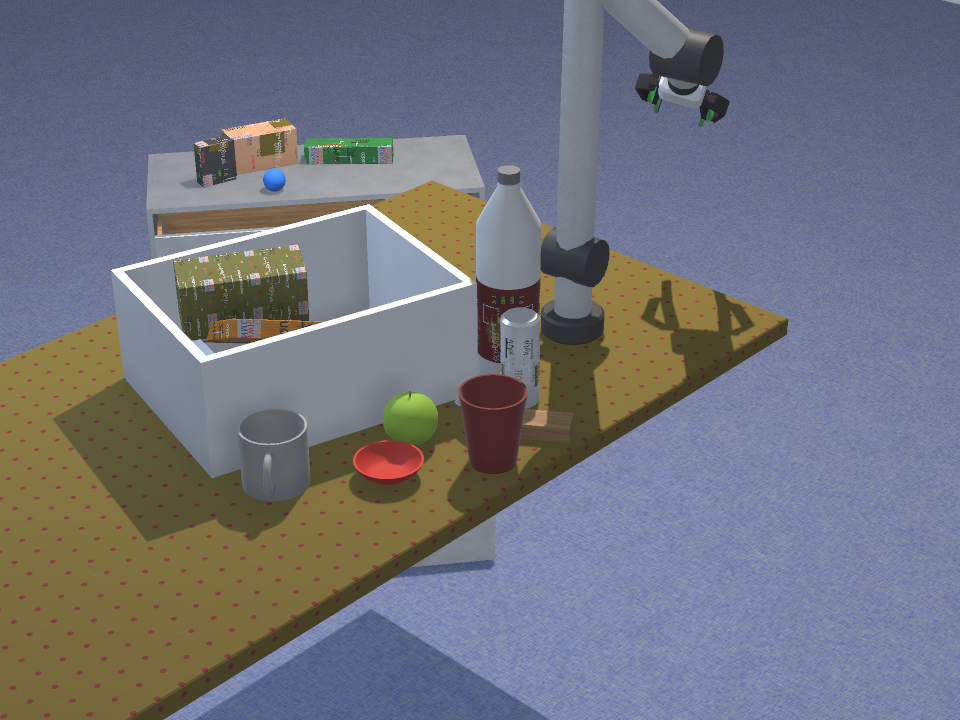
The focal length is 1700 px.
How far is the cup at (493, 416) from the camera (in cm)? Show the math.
Actual span ≈ 12.8 cm
Edges: (493, 374), (493, 473)
Span in the image = 473 − 374 = 99 px
Depth = focal length × actual span ÷ span in the image = 1700 × 12.8 ÷ 99 = 219.8 cm
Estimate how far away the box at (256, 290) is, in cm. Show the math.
Actual span ≈ 17.1 cm
Edges: (178, 301), (307, 284)
Span in the image = √((307 − 178)² + (301 − 284)²) = 130 px
Depth = focal length × actual span ÷ span in the image = 1700 × 17.1 ÷ 130 = 223.6 cm
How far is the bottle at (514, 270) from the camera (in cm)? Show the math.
Actual span ≈ 8.5 cm
Edges: (476, 270), (539, 270)
Span in the image = 539 − 476 = 63 px
Depth = focal length × actual span ÷ span in the image = 1700 × 8.5 ÷ 63 = 229.4 cm
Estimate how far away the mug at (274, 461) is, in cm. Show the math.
Actual span ≈ 12.1 cm
Edges: (270, 408), (278, 500)
Span in the image = √((278 − 270)² + (500 − 408)²) = 92 px
Depth = focal length × actual span ÷ span in the image = 1700 × 12.1 ÷ 92 = 223.6 cm
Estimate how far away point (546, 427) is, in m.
2.241
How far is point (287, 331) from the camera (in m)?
2.227
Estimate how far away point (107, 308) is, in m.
4.376
